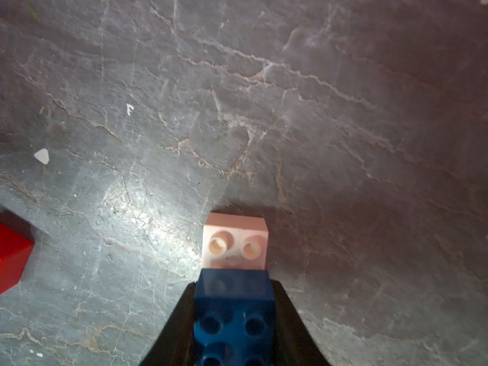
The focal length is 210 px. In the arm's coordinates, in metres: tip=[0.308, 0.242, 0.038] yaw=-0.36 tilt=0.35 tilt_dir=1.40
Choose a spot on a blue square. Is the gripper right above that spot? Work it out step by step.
Blue square: pixel (234, 317)
Spot straight below the gripper: (229, 296)
Gap right in the image ~ 0.002 m
Gap up in the image ~ 0.003 m
Image right, in the arm's axes = (cos(yaw), sin(yaw)) = (cos(-0.36), sin(-0.36)) = (0.936, -0.352)
Image up, in the arm's axes = (-sin(yaw), cos(yaw)) = (0.352, 0.936)
Move = gap right * image right + gap up * image up = 0.002 * (0.936, -0.352) + 0.003 * (0.352, 0.936) = (0.003, 0.002) m
New position = tip + move = (0.308, 0.242) + (0.003, 0.002) = (0.311, 0.244) m
Distance to move = sqrt(0.003**2 + 0.002**2) = 0.004 m
Lined up (within 0.02 m)? 0.004 < 0.02, so yes
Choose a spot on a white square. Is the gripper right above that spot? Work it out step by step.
White square: pixel (235, 240)
Spot straight below the gripper: (229, 296)
Gap right in the image ~ 0.002 m
Gap up in the image ~ 0.023 m
Image right, in the arm's axes = (cos(yaw), sin(yaw)) = (cos(-0.36), sin(-0.36)) = (0.936, -0.352)
Image up, in the arm's axes = (-sin(yaw), cos(yaw)) = (0.352, 0.936)
Move = gap right * image right + gap up * image up = 0.002 * (0.936, -0.352) + 0.023 * (0.352, 0.936) = (0.010, 0.021) m
New position = tip + move = (0.308, 0.242) + (0.010, 0.021) = (0.318, 0.263) m
Distance to move = sqrt(0.010**2 + 0.021**2) = 0.023 m
Lined up (within 0.02 m)? 0.023 >= 0.02, so no
